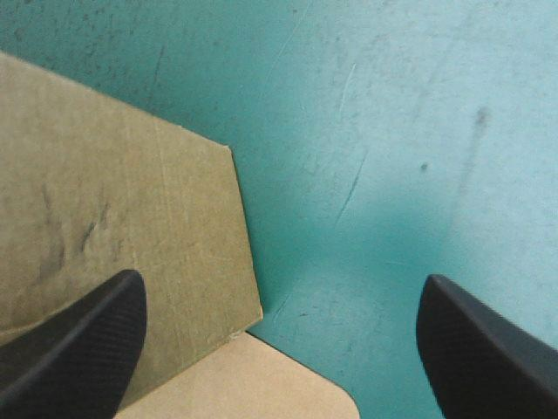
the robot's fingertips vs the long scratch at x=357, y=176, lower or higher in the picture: lower
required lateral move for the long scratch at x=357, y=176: right
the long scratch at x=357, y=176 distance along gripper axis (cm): 12.4
